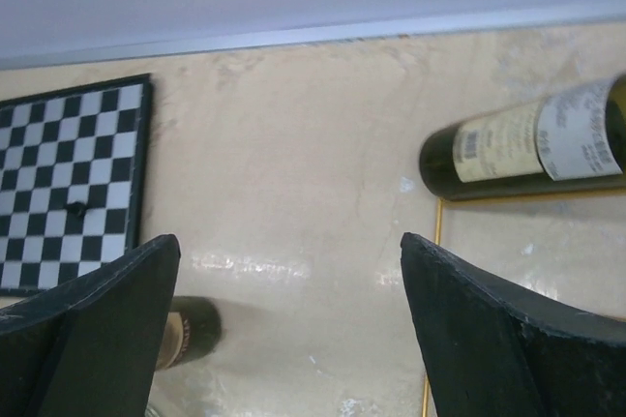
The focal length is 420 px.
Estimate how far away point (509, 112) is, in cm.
32.8
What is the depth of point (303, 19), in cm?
55.1
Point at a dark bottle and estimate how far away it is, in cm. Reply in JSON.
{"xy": [600, 136], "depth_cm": 25.6}
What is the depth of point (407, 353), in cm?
42.3
